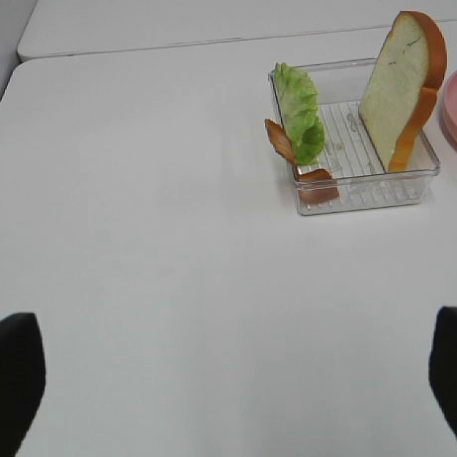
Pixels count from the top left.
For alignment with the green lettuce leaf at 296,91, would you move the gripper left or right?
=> Right
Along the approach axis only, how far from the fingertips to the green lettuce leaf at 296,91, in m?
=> 0.412 m
